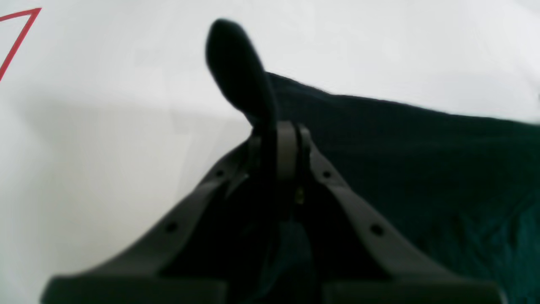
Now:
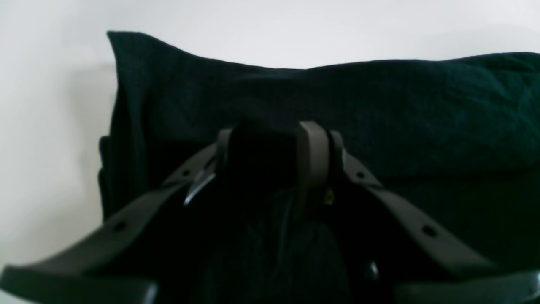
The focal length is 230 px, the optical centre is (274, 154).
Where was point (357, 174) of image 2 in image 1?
on the gripper
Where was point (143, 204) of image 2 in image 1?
on the gripper
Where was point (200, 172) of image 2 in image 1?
on the gripper
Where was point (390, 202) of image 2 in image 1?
on the gripper
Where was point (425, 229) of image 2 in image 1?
on the gripper
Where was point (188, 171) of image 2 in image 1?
on the gripper
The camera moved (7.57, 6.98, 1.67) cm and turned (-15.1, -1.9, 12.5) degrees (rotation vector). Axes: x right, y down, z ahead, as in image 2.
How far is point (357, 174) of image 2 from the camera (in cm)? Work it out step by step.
Match in image 1: it moves with the camera, so can't triangulate
Estimated depth ≈ 8.9 cm
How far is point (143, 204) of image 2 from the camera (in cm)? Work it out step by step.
Match in image 1: it moves with the camera, so can't triangulate
Estimated depth ≈ 7.0 cm
